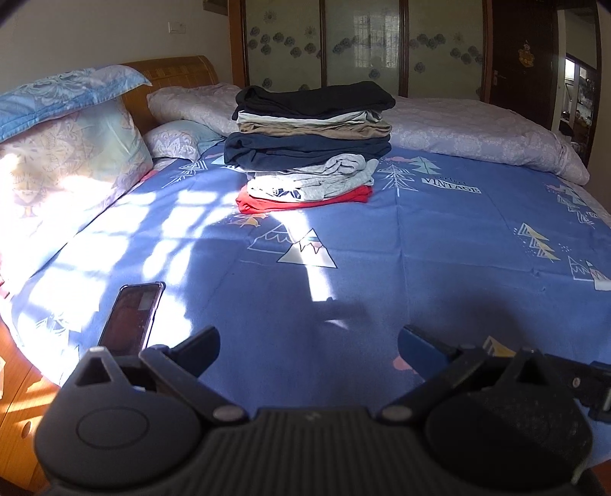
| the surface at (310, 253) camera distance | 44 centimeters |
| which nearer the blue patterned bed sheet at (438, 244) vs the rolled pale quilt at (477, 133) | the blue patterned bed sheet |
| the wooden headboard at (179, 70) depth value | 124 centimeters |
| distance camera to the phone at (133, 318) | 31 centimeters |
| distance from camera to the surface at (149, 223) | 53 centimeters |
| closer: the surface at (432, 355) or the surface at (268, 123) | the surface at (432, 355) |
| the surface at (347, 193) camera range | 55 centimeters |
| the surface at (150, 384) range from camera | 8 centimeters |
